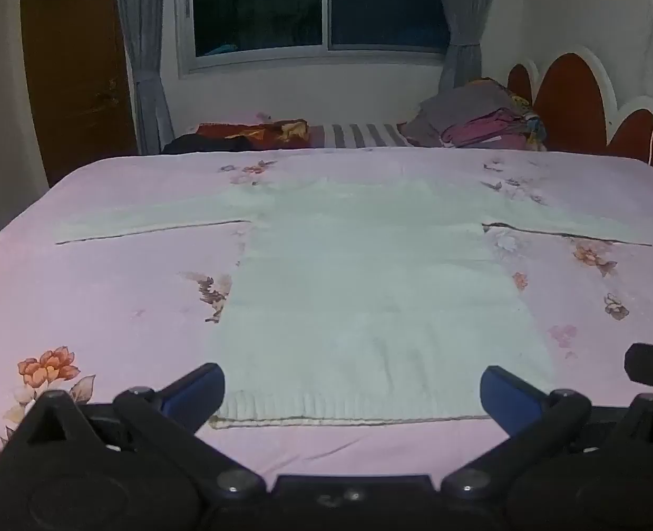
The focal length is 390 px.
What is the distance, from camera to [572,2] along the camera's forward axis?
1.32m

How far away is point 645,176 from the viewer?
83.9cm

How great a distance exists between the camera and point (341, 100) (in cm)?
220.9

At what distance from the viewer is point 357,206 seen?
67.4 centimetres

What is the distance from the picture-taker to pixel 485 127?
163.6cm

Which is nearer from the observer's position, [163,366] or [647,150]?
[163,366]

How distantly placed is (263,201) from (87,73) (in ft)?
7.21

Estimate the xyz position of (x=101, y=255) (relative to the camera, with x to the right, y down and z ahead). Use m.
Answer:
(-0.372, -0.018, 0.573)

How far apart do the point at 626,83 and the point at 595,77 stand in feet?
0.54

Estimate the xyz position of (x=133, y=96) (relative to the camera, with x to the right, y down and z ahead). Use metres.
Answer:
(-1.205, -1.033, 2.046)

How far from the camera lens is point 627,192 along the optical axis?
749 mm

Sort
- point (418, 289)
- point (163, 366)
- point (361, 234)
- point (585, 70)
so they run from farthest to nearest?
point (585, 70) → point (361, 234) → point (418, 289) → point (163, 366)

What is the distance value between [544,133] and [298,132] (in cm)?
118.0

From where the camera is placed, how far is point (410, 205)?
2.217 feet

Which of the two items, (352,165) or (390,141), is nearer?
(352,165)

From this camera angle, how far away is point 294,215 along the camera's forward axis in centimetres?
65.4

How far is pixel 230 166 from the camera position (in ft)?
2.83

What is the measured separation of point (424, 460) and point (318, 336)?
17.8 cm

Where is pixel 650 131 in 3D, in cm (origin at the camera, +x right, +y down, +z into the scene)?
(113.9, -49.5, 98.1)

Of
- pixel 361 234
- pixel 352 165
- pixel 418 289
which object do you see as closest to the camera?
pixel 418 289

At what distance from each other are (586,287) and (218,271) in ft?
1.70

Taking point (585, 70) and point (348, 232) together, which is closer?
point (348, 232)

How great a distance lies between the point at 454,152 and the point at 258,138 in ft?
3.42
